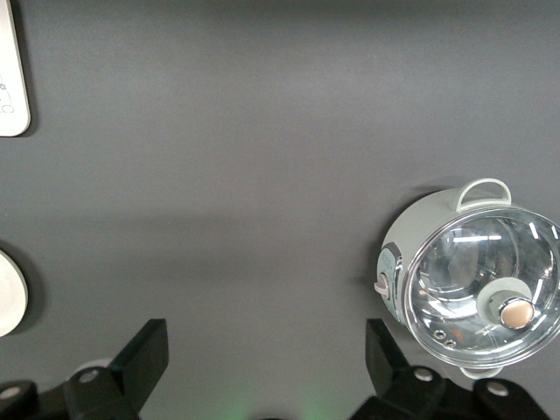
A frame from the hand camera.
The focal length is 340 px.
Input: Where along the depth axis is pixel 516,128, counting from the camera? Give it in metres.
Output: ~0.533 m
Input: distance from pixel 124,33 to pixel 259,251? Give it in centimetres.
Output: ~40.0 cm
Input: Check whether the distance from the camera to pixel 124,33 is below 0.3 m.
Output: Nope
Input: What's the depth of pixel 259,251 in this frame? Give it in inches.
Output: ~23.3 in
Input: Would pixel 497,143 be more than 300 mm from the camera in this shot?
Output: Yep
